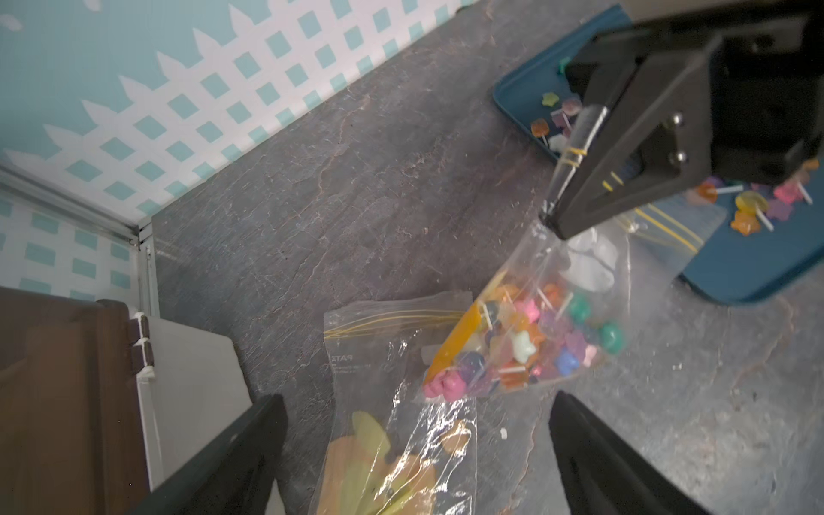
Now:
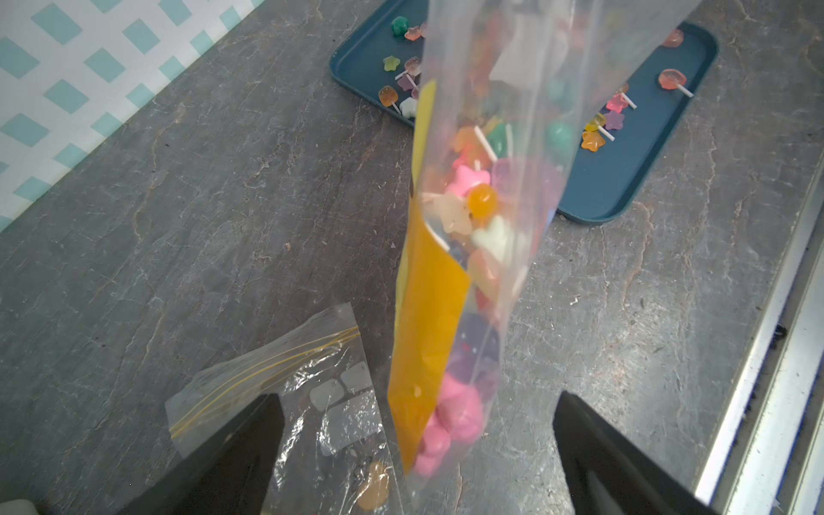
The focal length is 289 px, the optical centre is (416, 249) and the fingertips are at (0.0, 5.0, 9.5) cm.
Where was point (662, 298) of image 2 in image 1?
[781, 400]
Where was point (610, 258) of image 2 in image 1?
[730, 341]
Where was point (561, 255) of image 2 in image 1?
[675, 321]
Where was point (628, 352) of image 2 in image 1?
[724, 434]
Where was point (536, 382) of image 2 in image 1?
[617, 420]
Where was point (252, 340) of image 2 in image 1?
[385, 292]
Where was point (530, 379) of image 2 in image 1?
[612, 415]
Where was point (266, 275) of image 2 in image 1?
[405, 247]
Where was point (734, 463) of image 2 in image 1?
out of view
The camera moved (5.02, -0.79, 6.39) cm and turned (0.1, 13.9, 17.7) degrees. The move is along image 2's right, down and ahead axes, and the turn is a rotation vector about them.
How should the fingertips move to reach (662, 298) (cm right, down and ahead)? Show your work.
Same point in image 1: (781, 400)
Lens distortion: small, but non-square pixels can throw off triangulation
Depth by eye: about 23.6 cm
Right of the camera: about 20.1 cm
Down from the camera: about 3.8 cm
Offset = (right, down, depth) - fingertips = (20.1, 3.8, 23.6) - (0.0, 5.0, 9.5) = (20.1, -1.2, 14.1) cm
Between the fingers? no
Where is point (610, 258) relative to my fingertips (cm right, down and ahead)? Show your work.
Same point in image 1: (730, 341)
Lens distortion: small
Corrected for the turn = (730, 341) rotated by (-0.1, -13.9, -17.7) degrees = (617, 253)
Disparity in x = 617 - 610 = 7 px, too small to triangulate
Depth by eye: about 25.3 cm
Right of the camera = (x - centre x) * depth / focal length = (610 - 416) * 25.3 / 289 = 17.0 cm
Down from the camera = (y - centre y) * depth / focal length = (258 - 249) * 25.3 / 289 = 0.8 cm
Offset = (right, down, depth) - fingertips = (17.0, 0.8, 25.3) - (0.0, 5.0, 9.5) = (17.0, -4.2, 15.8) cm
Between the fingers? no
